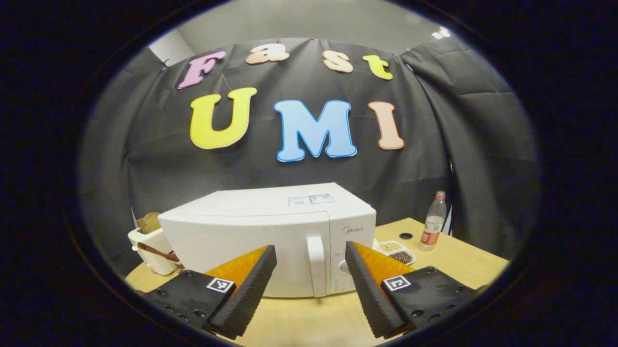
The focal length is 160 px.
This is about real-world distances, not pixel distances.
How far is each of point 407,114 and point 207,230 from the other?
1.097 m

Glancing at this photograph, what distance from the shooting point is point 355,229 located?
0.737 feet

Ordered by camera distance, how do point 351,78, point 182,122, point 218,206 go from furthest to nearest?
point 351,78, point 182,122, point 218,206

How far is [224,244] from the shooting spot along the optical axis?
0.678 ft

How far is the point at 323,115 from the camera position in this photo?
0.685 metres

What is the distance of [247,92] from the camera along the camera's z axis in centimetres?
61.8

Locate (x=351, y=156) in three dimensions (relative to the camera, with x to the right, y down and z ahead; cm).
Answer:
(20.2, -10.5, 70.0)

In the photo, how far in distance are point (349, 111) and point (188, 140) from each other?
2.668 feet

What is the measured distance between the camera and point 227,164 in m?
0.618

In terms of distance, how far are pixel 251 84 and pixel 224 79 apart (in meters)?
0.194

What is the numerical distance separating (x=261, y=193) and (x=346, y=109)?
0.620m

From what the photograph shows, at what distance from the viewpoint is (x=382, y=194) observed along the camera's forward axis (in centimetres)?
69.4

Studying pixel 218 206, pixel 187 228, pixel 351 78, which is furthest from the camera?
pixel 351 78

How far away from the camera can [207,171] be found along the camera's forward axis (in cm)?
59.3

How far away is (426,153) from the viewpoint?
0.712 m

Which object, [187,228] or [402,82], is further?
[402,82]

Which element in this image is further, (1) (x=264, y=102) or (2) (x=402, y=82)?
(2) (x=402, y=82)

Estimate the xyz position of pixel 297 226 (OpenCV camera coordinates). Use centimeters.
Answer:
(-1.6, 8.3, 21.6)

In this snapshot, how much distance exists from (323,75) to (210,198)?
2.811 ft

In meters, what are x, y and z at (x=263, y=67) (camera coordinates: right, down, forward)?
(-0.251, -0.692, 0.628)

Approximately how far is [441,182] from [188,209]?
1.182 meters

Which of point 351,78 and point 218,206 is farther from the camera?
point 351,78

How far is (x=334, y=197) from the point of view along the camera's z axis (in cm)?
31.9
